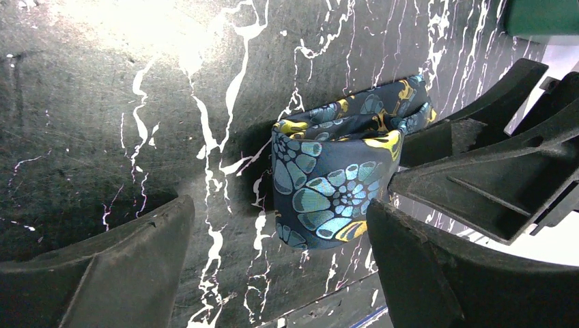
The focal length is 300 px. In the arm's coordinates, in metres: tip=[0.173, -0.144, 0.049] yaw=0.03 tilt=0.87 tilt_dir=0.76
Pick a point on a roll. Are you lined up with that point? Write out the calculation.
Roll: pixel (328, 191)
Where the gripper would land, going straight down: (237, 180)
Error right in the image ≈ 0.021 m
Error up in the image ≈ 0.003 m
Image right, in the arm's axes = (cos(yaw), sin(yaw)) = (cos(0.03), sin(0.03)) = (1.000, 0.030)
Image up, in the arm's axes = (-sin(yaw), cos(yaw)) = (-0.030, 1.000)
Move = error right * image right + error up * image up = 0.021 * (1.000, 0.030) + 0.003 * (-0.030, 1.000) = (0.021, 0.004) m
Goal = tip + move = (0.173, -0.144) + (0.021, 0.004) = (0.194, -0.140) m
Length of the move = sqrt(0.021^2 + 0.004^2) = 0.021 m
Lined up (within 0.02 m)? 0.021 >= 0.02, so no
